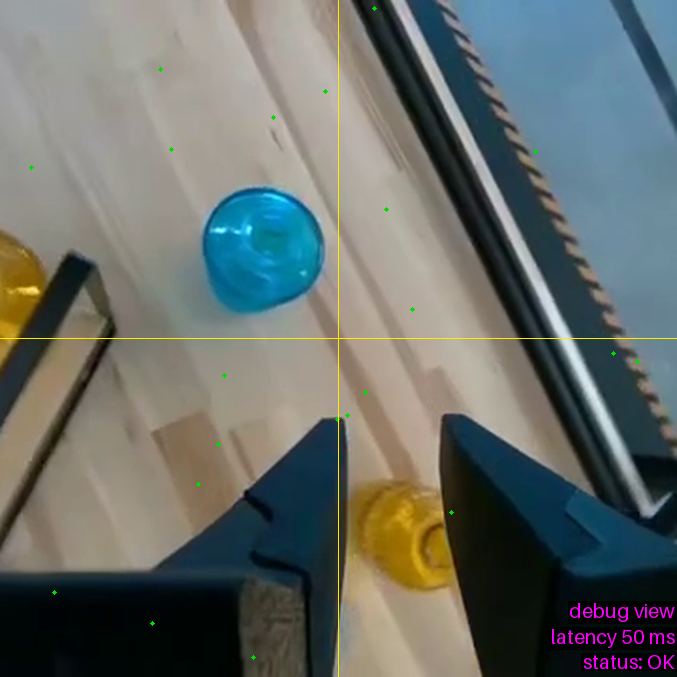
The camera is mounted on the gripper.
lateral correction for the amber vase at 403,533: Right.
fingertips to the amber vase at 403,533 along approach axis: 19.3cm.
